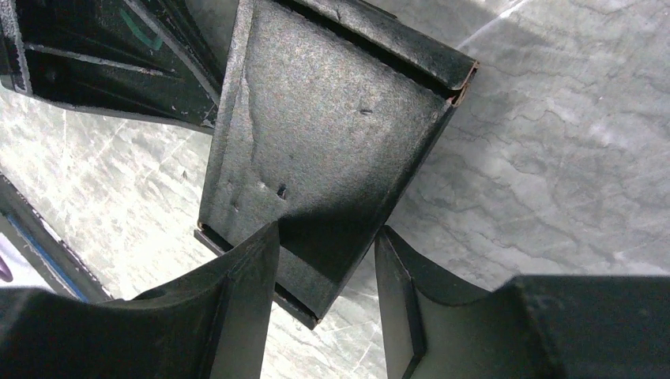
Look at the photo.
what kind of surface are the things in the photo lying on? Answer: they're lying on a grey, marble-patterned surface.
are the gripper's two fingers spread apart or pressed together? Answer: spread apart
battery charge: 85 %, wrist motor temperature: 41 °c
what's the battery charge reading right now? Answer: the battery charge is at 85 %.
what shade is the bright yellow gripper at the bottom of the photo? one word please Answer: black
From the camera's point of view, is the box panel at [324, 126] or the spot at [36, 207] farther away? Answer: spot at [36, 207]
